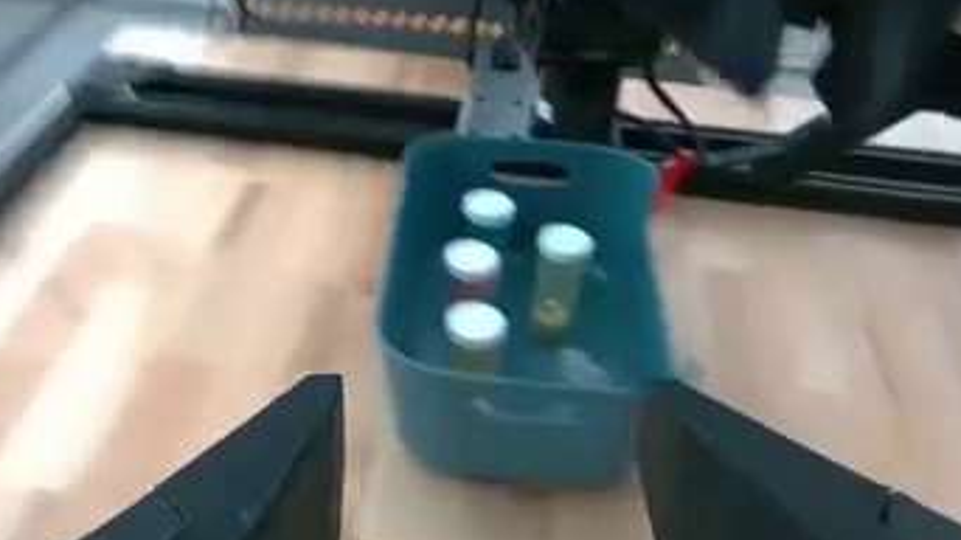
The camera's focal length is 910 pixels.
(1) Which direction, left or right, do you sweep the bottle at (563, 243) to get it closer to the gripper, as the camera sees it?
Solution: left
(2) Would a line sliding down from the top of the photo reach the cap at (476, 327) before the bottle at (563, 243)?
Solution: no
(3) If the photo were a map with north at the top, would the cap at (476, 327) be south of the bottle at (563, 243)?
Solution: yes
